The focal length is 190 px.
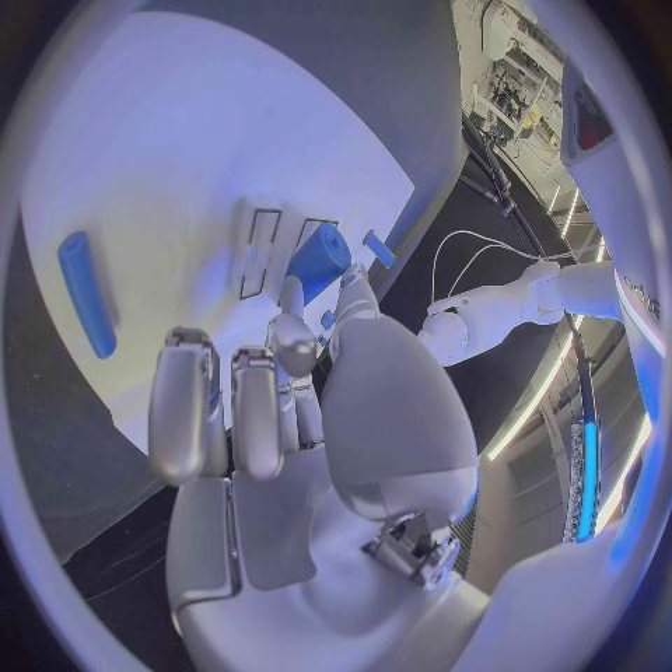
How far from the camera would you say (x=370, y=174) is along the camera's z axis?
0.512ft

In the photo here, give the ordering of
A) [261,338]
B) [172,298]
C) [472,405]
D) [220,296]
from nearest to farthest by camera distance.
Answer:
[172,298] < [220,296] < [261,338] < [472,405]

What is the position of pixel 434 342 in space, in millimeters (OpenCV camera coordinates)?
(198, 11, 325)

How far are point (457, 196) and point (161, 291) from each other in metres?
0.782

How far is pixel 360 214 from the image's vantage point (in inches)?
7.50

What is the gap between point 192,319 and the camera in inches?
4.31

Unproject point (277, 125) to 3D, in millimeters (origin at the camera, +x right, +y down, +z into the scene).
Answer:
(-27, -87, 73)

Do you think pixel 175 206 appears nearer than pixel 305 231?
Yes

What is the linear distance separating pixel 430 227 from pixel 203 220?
69.9 centimetres

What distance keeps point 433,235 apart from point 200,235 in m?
0.701

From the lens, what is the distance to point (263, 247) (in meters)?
0.112

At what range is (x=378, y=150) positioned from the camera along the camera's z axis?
141mm

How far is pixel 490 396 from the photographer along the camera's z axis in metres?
0.701

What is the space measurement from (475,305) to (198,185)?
1.471 ft

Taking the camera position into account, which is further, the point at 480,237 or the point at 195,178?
the point at 480,237

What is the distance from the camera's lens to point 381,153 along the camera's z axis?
147 mm

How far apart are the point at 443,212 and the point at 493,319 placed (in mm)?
399

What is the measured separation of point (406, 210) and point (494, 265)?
18.90 inches

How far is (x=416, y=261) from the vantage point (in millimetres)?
623

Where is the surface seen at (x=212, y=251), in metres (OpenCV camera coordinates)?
(-0.067, -0.038, 0.093)

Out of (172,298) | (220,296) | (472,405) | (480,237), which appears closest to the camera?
(172,298)

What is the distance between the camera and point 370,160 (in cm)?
14.3
